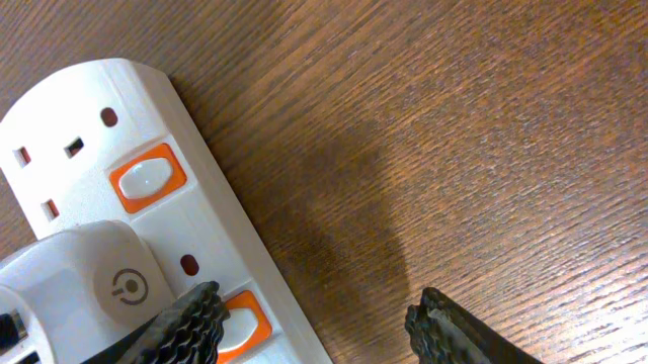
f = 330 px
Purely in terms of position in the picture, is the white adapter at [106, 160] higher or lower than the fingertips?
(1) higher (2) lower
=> 1
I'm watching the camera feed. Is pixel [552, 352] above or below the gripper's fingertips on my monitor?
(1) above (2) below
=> 2
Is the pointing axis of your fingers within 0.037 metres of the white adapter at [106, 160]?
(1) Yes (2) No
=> 2
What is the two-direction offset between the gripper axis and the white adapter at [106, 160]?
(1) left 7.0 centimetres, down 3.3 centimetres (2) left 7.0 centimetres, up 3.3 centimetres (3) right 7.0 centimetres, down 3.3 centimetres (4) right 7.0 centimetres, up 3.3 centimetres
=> 2
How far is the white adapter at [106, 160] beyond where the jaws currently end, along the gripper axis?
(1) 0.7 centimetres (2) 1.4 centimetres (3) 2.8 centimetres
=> 3
